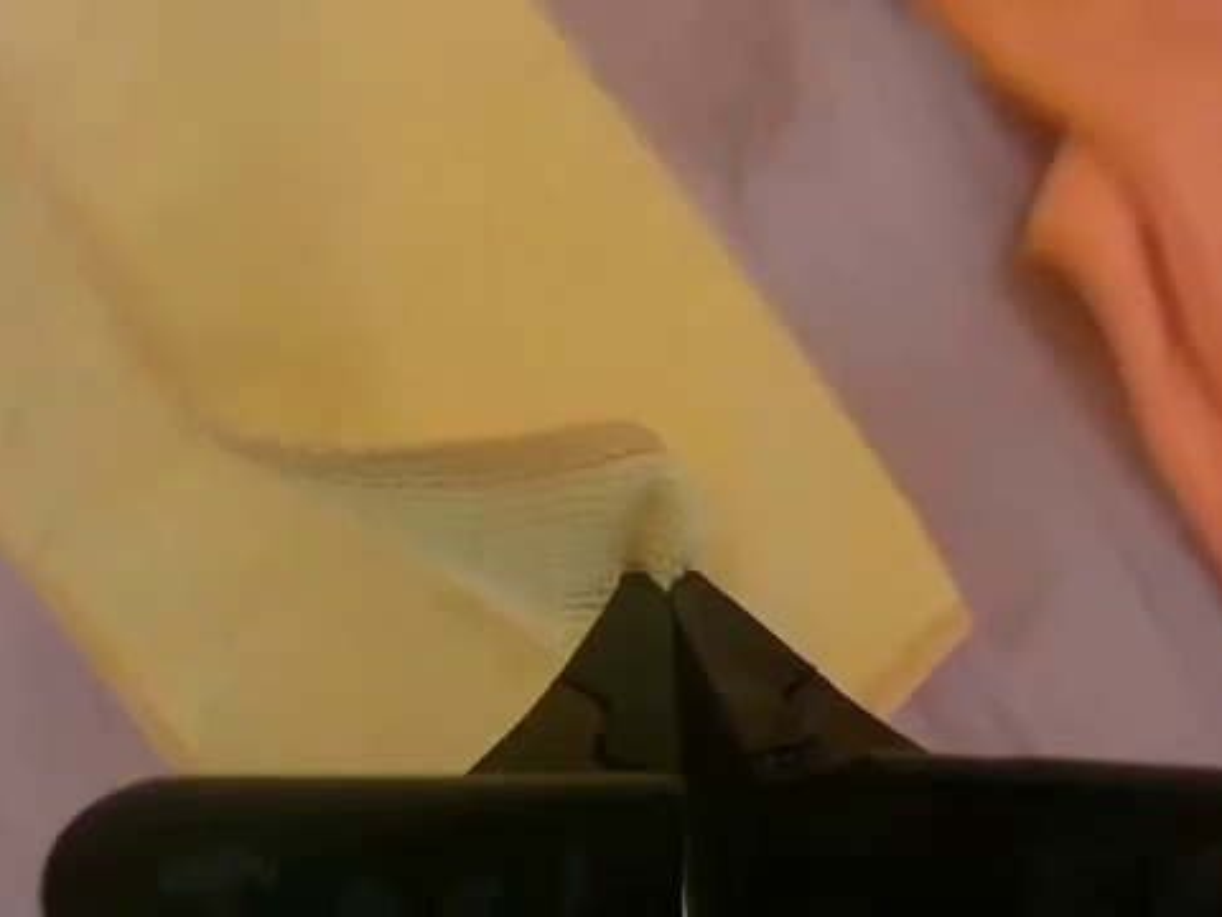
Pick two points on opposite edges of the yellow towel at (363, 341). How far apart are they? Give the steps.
True size ≈ 17.6 cm
Endpoints: (41, 588), (633, 137)
Size in pixels = √((633 - 41)² + (588 - 137)²) = 744 px
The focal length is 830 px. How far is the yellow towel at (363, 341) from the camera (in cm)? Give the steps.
Distance from the camera = focal length · true size / size in pixels = 830 · 17.6 / 744 = 19.6 cm
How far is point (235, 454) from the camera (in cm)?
19.4
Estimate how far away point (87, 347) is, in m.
0.198
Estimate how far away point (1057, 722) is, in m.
0.170
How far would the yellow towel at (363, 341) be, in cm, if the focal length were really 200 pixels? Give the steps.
Distance from the camera = focal length · true size / size in pixels = 200 · 17.6 / 744 = 4.7 cm
